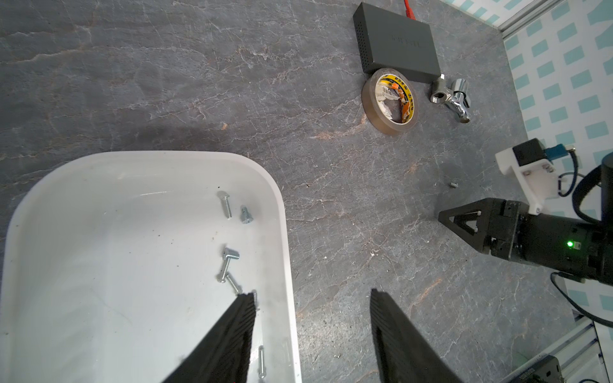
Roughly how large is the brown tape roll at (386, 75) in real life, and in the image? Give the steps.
Physical size ≈ 9.5 cm
Opposite edges: (376, 71), (400, 132)
Size in pixels = √((400 − 376)² + (132 − 71)²) = 66 px
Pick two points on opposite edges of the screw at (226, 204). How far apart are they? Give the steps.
Physical size ≈ 2.3 cm
Opposite edges: (225, 195), (229, 218)
Size in pixels = √((229 − 225)² + (218 − 195)²) = 23 px
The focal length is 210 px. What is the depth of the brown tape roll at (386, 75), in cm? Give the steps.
Distance from the camera = focal length × physical size ÷ size in pixels = 210 × 9.5 ÷ 66 = 30.2 cm
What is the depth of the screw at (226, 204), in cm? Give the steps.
Distance from the camera = focal length × physical size ÷ size in pixels = 210 × 2.3 ÷ 23 = 21.0 cm
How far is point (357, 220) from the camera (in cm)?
28.8
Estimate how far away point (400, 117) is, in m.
0.356
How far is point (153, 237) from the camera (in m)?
0.196
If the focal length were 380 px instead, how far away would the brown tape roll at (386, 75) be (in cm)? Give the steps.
Distance from the camera = focal length × physical size ÷ size in pixels = 380 × 9.5 ÷ 66 = 54.7 cm
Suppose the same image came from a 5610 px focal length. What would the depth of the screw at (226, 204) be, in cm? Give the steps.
Distance from the camera = focal length × physical size ÷ size in pixels = 5610 × 2.3 ÷ 23 = 561.0 cm
